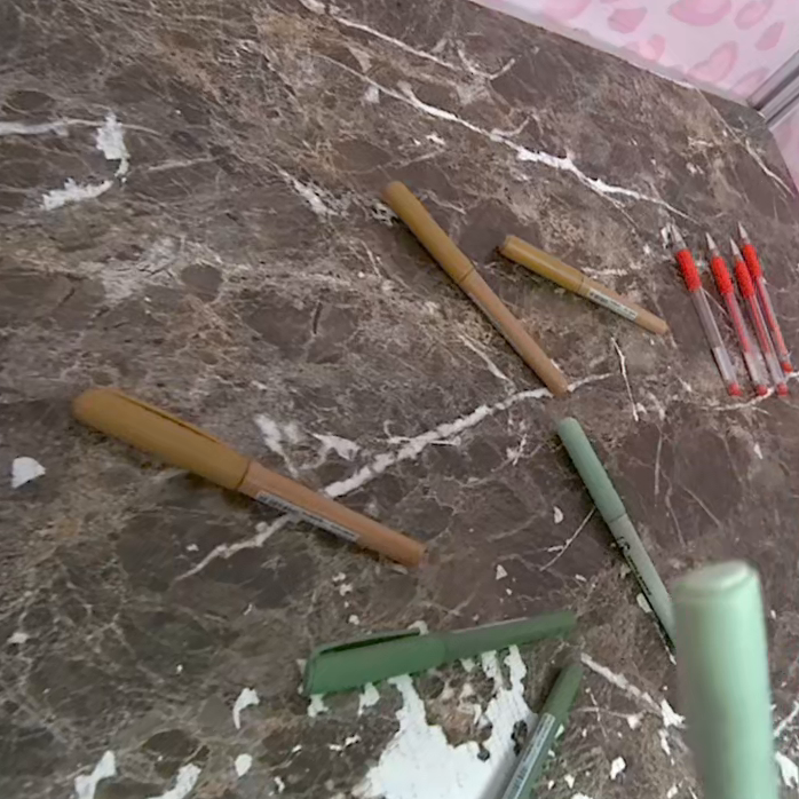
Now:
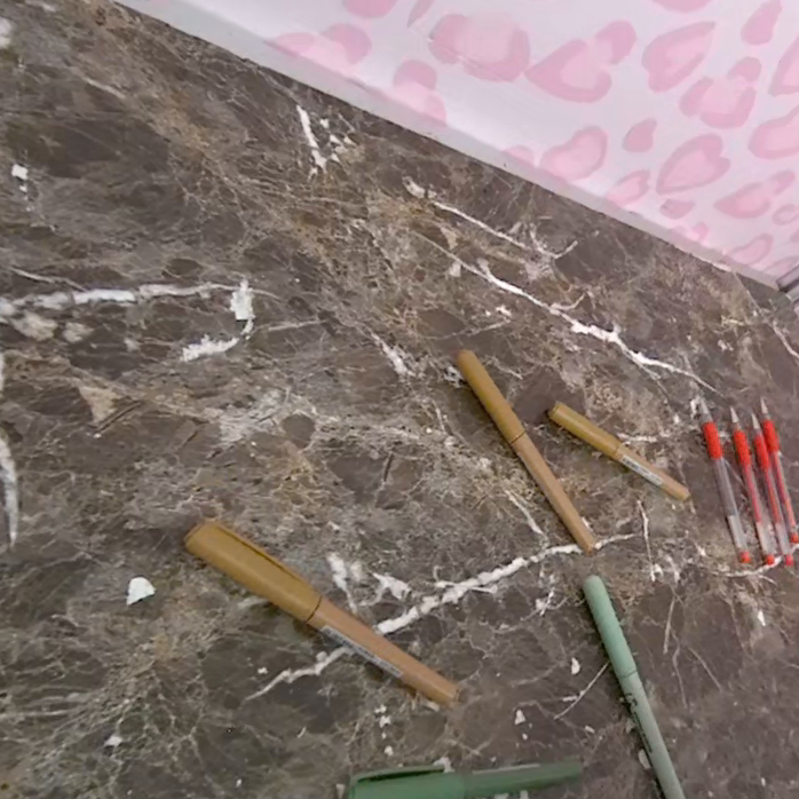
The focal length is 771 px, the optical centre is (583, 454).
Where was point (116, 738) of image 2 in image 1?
[20, 635]
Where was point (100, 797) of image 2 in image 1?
[10, 699]
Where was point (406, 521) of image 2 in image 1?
[346, 375]
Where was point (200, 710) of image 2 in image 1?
[122, 596]
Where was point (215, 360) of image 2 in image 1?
[86, 206]
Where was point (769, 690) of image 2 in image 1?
[772, 523]
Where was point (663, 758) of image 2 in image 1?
[663, 600]
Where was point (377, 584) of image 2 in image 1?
[318, 445]
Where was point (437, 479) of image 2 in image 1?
[377, 327]
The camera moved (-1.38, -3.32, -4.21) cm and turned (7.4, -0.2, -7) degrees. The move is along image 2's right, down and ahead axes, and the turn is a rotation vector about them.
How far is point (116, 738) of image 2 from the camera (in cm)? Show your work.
Same point in image 1: (20, 635)
Lens distortion: small, but non-square pixels can throw off triangulation
Depth: about 27.1 cm
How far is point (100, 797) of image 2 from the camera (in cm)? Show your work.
Same point in image 1: (10, 699)
Lens distortion: small, but non-square pixels can throw off triangulation
Depth: about 26.2 cm
